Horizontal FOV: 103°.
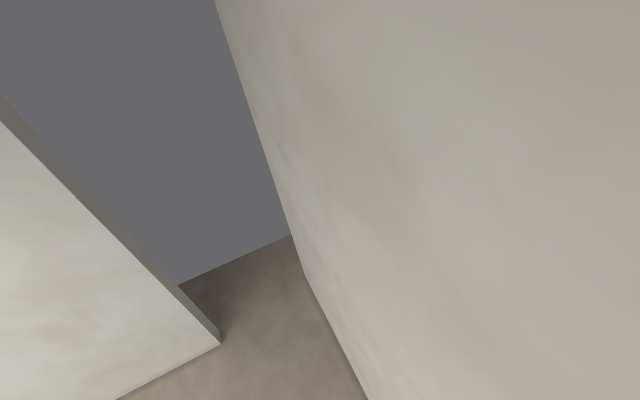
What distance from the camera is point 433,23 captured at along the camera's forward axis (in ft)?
0.685

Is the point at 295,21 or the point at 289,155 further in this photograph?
the point at 289,155

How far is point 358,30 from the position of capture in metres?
0.299

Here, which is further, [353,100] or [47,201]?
[47,201]

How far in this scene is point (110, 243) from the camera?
4.152ft

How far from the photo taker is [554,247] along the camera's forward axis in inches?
7.49

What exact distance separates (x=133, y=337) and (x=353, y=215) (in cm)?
188.3

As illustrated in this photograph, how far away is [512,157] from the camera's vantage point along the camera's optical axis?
0.632 feet

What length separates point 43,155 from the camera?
101.2 cm

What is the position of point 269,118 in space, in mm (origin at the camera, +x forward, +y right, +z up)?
(1007, -198, 320)

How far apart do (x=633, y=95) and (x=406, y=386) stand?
32.24 inches

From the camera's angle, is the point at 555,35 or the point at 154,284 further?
the point at 154,284

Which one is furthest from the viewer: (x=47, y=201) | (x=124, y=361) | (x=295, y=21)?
(x=124, y=361)

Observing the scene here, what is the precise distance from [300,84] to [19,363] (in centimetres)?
214.6

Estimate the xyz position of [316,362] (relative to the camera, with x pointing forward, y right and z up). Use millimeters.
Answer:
(1885, -26, -1193)

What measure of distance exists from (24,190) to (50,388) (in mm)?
1427

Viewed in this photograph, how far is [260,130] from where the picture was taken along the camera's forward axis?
136.8 cm

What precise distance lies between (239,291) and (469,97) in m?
2.590

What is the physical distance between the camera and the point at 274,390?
1792mm

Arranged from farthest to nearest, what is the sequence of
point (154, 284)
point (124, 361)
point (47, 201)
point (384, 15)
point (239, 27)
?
point (124, 361)
point (154, 284)
point (47, 201)
point (239, 27)
point (384, 15)

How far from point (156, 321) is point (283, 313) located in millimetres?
944

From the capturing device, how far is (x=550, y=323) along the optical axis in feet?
0.717

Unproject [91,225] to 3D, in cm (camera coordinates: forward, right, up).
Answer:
(118.3, -105.3, -11.8)
